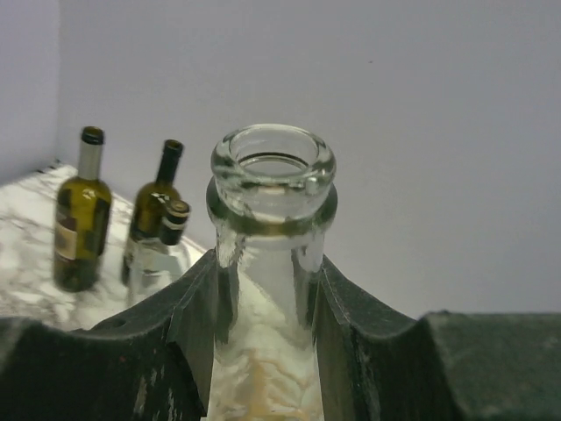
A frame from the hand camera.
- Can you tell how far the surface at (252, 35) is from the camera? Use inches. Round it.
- roughly 22 in
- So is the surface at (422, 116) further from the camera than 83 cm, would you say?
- no
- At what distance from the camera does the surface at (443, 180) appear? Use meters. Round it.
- roughly 0.54 m
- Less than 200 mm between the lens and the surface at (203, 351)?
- yes
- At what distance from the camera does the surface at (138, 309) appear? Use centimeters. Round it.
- roughly 9 cm
